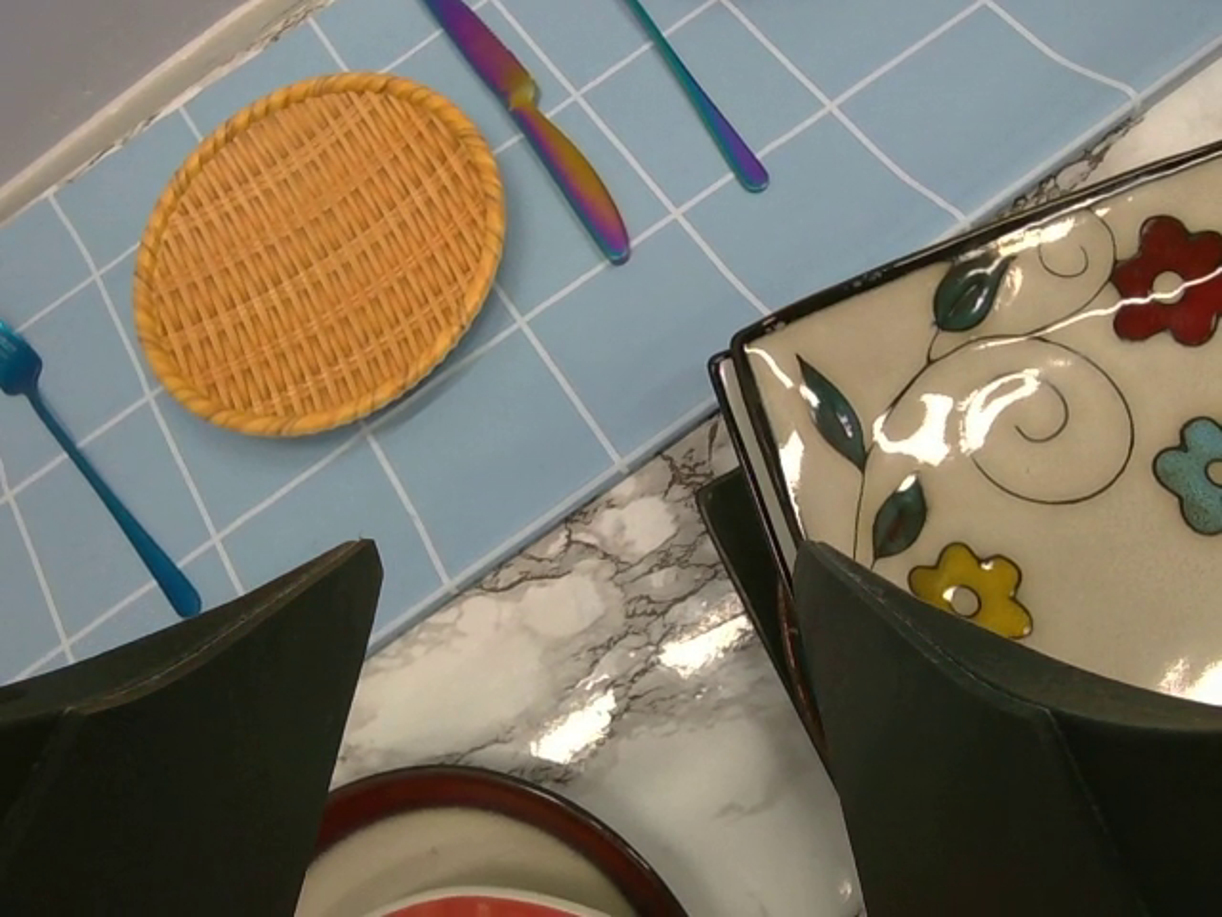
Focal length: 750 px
I'd like the distance from the camera to the flat orange woven round mat. About 344 mm from the camera.
Okay, the blue gridded placemat versus the red-rimmed round plate: which one's closer to the camera? That would be the red-rimmed round plate.
Before I do anything, I need to know how wide the flat orange woven round mat is. About 176 mm.
What is the direct line distance between the blue gridded placemat @ [573, 363] and the flat orange woven round mat @ [316, 249]? Just about 137 mm.
